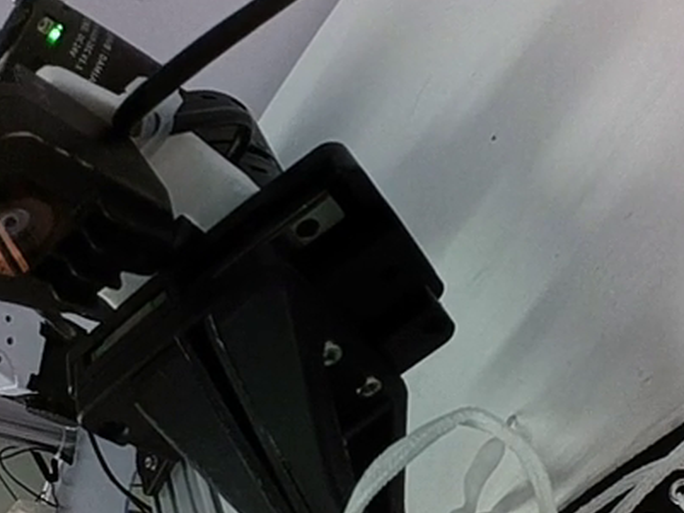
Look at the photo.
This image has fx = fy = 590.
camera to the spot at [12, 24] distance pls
6.2 inches
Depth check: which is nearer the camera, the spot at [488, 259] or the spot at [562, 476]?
The spot at [562, 476]
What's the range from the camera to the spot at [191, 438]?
4.9 inches
